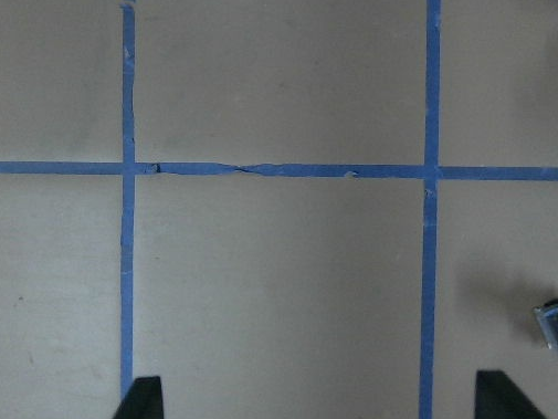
The real-world distance between point column 83, row 364 and point column 233, row 335 is approximately 13.1 centimeters.
The distance from the camera to point column 33, row 223 is 42.9 centimeters.
From where the picture was taken, point column 454, row 148 is about 38.4 centimeters away.
The straight-line distance between point column 201, row 44 and point column 454, row 148 is 21.1 centimeters.
Point column 233, row 335 lies at roughly 41.2 centimeters from the camera.
